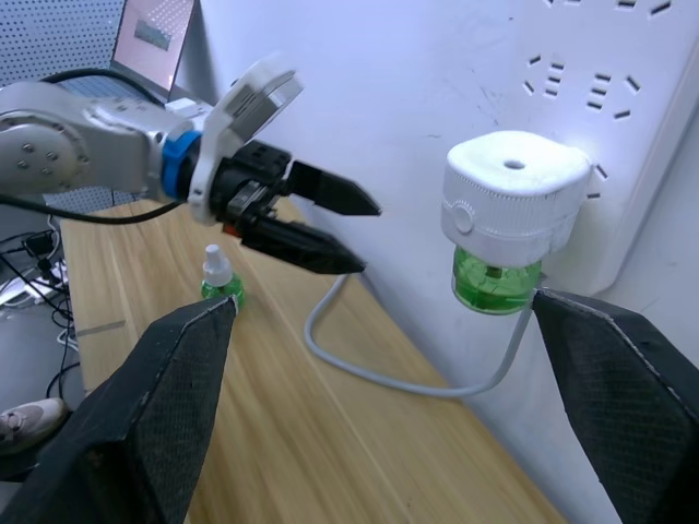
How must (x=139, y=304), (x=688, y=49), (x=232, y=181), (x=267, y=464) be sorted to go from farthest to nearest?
1. (x=139, y=304)
2. (x=267, y=464)
3. (x=232, y=181)
4. (x=688, y=49)

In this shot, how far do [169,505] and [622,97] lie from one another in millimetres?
227

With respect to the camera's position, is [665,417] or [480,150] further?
[480,150]

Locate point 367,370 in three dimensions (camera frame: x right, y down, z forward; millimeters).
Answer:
(18, 109, 421)

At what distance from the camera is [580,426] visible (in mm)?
83

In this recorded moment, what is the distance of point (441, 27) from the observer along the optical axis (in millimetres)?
305

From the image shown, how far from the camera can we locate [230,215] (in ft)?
0.89

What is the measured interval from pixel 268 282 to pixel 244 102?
304mm

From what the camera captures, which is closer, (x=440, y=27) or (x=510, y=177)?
(x=510, y=177)

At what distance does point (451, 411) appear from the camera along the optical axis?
0.40 m

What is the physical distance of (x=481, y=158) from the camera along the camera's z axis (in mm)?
208

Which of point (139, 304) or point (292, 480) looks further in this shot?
point (139, 304)

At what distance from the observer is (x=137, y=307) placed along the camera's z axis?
0.49 meters

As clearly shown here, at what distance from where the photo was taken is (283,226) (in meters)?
0.28

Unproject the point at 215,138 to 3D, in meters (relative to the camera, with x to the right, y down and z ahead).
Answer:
(-0.082, -0.075, 0.263)

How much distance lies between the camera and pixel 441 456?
36.0 cm

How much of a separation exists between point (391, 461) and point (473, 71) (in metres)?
0.31

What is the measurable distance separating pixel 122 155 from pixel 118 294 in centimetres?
28.8

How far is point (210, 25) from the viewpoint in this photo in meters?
0.76

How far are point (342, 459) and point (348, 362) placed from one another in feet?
0.33

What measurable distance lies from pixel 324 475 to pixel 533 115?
0.977 feet

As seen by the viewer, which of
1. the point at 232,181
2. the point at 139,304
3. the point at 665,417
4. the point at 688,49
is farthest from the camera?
the point at 139,304

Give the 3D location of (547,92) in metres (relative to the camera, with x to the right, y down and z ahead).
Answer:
(0.101, -0.086, 0.215)
